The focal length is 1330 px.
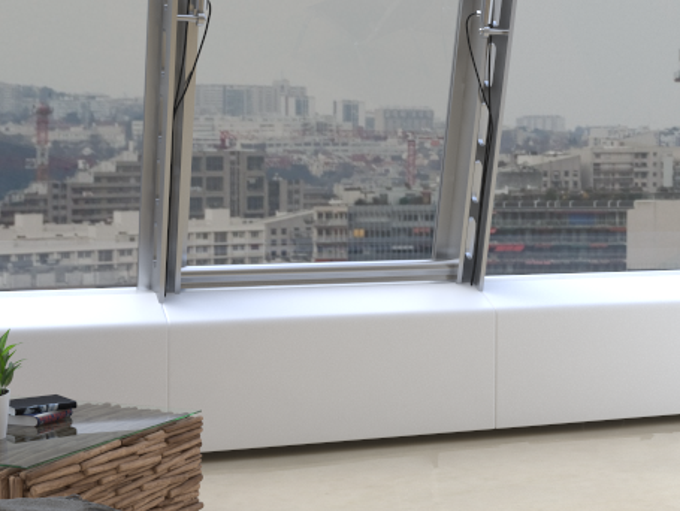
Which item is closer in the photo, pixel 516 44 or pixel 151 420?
pixel 151 420

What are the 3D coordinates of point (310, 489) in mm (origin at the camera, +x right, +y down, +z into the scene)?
(-115, 951, 5531)

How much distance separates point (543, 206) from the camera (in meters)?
6.82

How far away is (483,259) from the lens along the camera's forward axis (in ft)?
21.2

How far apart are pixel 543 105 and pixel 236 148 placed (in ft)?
5.11

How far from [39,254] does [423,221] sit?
1.83 meters

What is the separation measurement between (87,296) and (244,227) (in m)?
0.80

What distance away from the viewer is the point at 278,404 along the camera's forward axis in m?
6.09

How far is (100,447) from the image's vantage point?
4495 mm

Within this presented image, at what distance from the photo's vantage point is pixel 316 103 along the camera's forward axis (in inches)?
248

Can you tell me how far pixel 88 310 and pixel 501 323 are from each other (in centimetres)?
189

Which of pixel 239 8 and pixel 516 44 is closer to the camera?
pixel 239 8

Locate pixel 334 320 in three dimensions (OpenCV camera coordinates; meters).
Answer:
(-0.02, 0.29, 6.13)

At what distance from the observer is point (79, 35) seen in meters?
5.93

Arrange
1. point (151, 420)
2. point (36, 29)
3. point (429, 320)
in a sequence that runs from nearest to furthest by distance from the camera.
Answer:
point (151, 420), point (36, 29), point (429, 320)

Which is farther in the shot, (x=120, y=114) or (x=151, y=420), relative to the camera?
(x=120, y=114)

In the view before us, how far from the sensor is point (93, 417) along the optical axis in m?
4.92

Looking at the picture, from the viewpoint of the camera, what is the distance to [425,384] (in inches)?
247

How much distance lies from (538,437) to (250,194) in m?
1.82

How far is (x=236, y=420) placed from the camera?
605 cm

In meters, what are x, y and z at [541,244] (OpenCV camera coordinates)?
(1.06, -0.06, 6.90)

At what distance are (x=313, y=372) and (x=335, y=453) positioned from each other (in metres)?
0.39

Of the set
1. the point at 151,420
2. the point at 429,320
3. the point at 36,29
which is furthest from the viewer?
the point at 429,320
